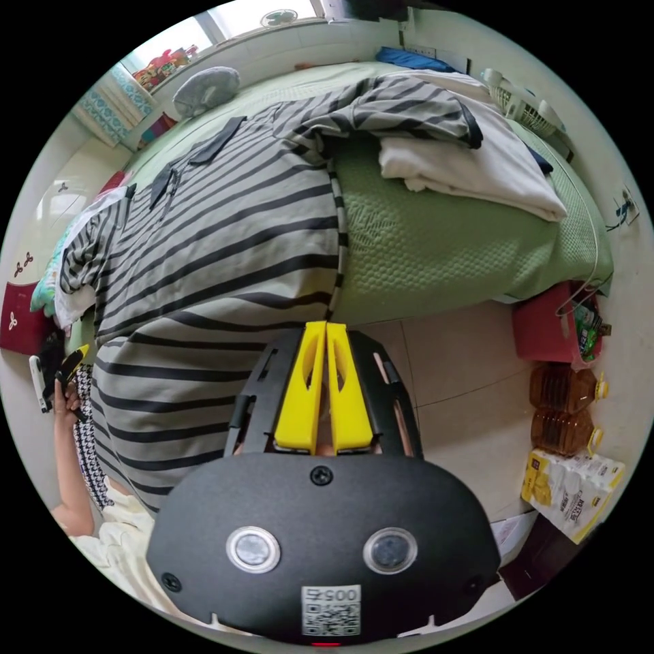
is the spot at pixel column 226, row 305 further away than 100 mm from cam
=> yes
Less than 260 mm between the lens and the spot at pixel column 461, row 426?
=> no
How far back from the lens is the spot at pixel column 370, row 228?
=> 175 mm
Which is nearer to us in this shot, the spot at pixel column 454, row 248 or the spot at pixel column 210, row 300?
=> the spot at pixel column 454, row 248
